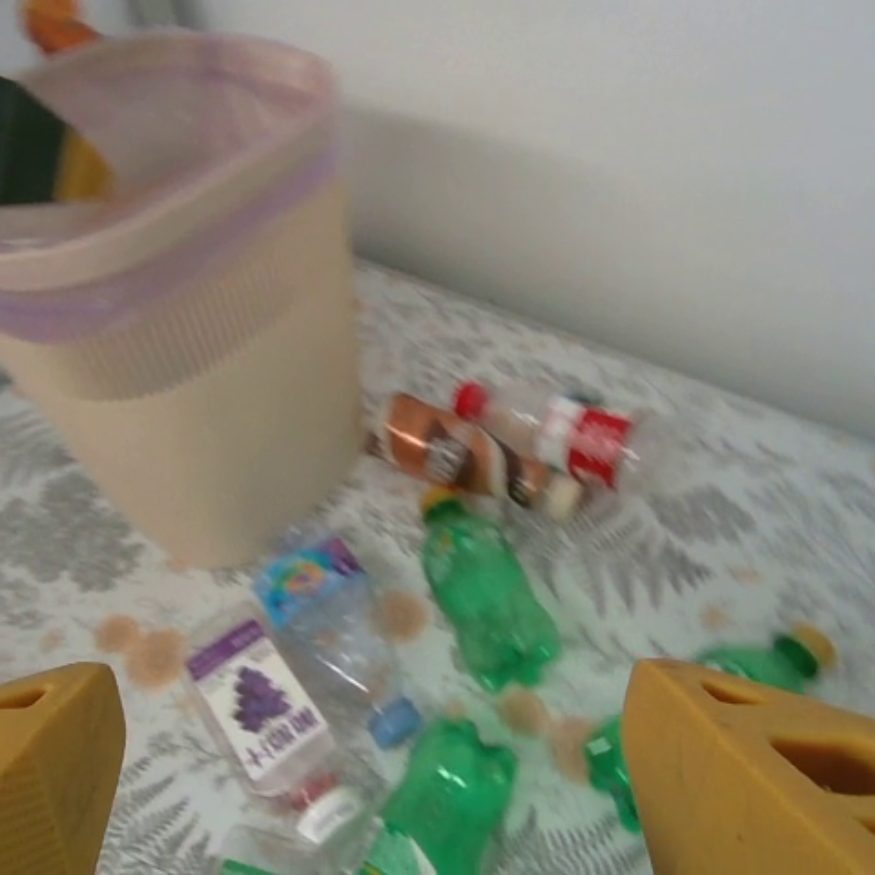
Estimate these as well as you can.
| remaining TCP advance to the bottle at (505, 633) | 264 millimeters |
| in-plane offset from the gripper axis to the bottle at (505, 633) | right 82 millimeters; down 223 millimeters |
